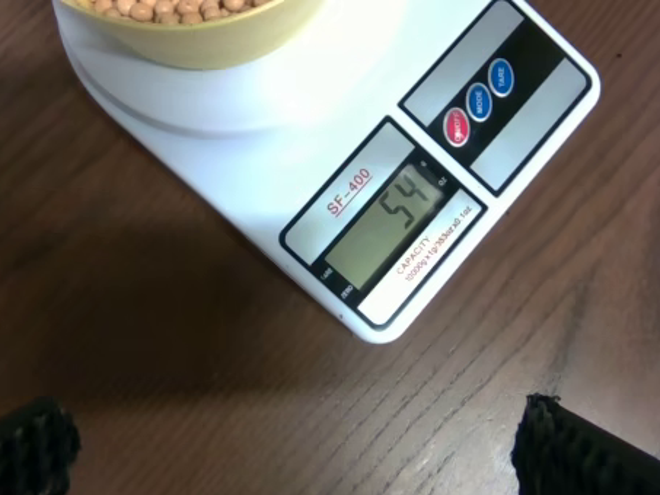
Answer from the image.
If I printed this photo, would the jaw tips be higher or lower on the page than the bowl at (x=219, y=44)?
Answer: Lower.
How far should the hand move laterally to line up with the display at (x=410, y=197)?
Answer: 44 mm right.
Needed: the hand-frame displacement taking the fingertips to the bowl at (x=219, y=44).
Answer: 25 mm left, 68 mm up, 92 mm forward.
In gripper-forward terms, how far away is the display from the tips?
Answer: 109 mm.
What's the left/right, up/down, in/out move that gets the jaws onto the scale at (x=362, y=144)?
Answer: 25 mm right, 31 mm up, 118 mm forward.
